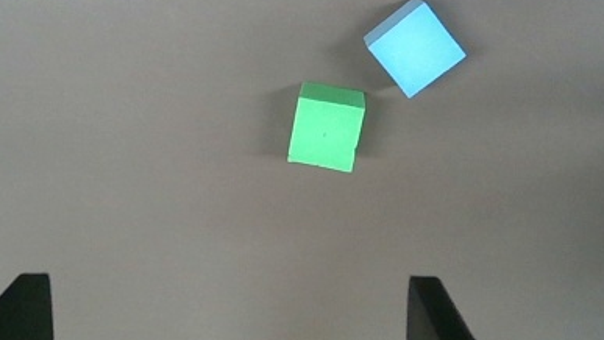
Prompt: From the camera's view, does the green cube at (330, 111) add to the count of things on the gripper's left side?
(A) yes
(B) no
Response: (B) no

Prompt: If you pan a magnifier upward starting at the photo's bottom edge, which of the light blue block at (412, 46) or the green cube at (330, 111) does it pass over first?
(A) the green cube
(B) the light blue block
Response: (A) the green cube

